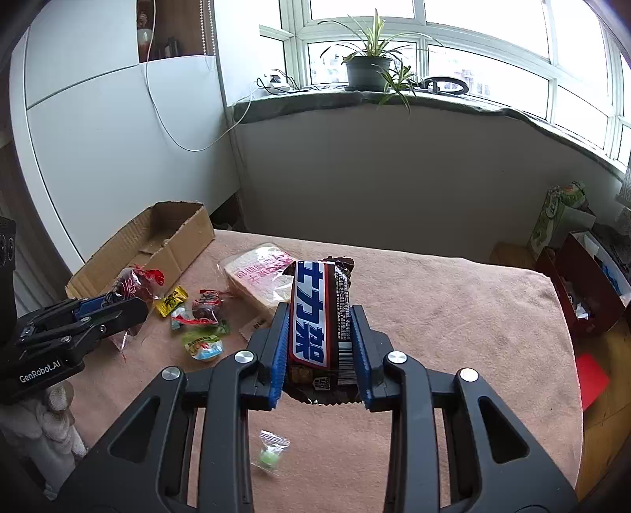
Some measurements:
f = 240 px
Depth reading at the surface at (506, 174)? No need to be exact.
approximately 550 millimetres
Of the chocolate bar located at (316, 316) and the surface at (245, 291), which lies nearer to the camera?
the chocolate bar located at (316, 316)
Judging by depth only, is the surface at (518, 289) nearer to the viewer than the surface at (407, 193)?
yep
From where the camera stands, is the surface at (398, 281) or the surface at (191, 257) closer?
the surface at (398, 281)
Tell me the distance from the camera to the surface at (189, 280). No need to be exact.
approximately 322 millimetres
